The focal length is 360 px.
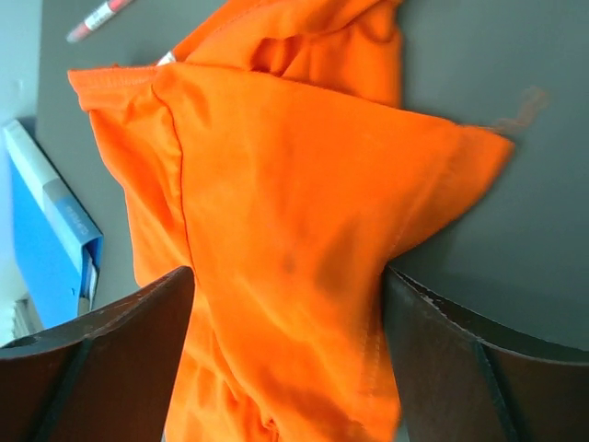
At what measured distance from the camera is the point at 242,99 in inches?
6.62

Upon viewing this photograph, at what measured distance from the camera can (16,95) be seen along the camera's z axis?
19.70 inches

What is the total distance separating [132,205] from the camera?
23.8 centimetres

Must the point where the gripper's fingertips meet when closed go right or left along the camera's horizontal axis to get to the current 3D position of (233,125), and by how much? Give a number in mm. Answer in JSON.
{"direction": "left", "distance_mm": 26}

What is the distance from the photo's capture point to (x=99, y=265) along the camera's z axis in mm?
350

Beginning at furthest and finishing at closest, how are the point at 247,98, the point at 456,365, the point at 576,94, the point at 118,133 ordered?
1. the point at 118,133
2. the point at 247,98
3. the point at 576,94
4. the point at 456,365

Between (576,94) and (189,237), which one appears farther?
(189,237)

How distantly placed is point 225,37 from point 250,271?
0.112 meters

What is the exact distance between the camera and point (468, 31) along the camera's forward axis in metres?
0.119

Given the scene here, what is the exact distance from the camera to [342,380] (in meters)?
0.155

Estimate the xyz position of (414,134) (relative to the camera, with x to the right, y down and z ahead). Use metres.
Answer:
(0.044, -0.032, 0.130)

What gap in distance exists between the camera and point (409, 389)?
0.108m

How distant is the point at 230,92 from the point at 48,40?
13.74 inches

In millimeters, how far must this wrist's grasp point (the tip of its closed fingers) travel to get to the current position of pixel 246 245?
35

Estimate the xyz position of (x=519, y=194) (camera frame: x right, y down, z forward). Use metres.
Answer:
(0.072, -0.009, 0.114)

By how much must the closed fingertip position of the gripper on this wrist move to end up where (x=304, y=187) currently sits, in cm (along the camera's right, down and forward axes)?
(0.8, -3.6, 0.9)

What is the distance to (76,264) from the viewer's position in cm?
35.3

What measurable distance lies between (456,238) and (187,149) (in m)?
0.146

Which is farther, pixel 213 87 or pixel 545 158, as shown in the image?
pixel 213 87

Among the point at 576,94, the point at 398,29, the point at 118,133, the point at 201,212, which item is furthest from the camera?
the point at 118,133

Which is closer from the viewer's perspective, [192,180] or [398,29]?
[398,29]

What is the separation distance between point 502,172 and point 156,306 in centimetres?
11.6

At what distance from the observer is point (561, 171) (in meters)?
0.106

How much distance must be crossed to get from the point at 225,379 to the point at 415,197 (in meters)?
0.139

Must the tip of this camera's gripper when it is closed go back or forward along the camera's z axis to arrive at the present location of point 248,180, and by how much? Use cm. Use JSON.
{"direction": "forward", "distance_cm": 2.5}

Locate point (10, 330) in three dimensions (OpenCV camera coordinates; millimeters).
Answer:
(-546, 204, 686)

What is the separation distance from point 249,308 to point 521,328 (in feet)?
0.381
